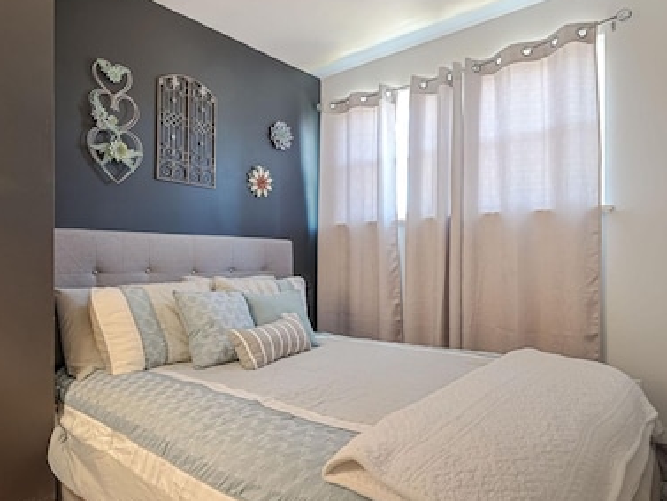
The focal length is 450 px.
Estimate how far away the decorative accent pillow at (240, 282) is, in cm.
259.0
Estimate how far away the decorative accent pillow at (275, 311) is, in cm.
239.6
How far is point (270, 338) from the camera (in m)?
2.143
